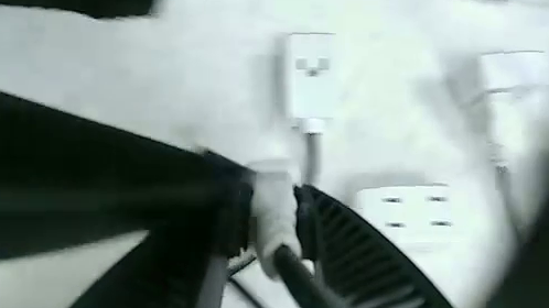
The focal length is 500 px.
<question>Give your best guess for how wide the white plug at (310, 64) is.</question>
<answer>~2.9 centimeters</answer>
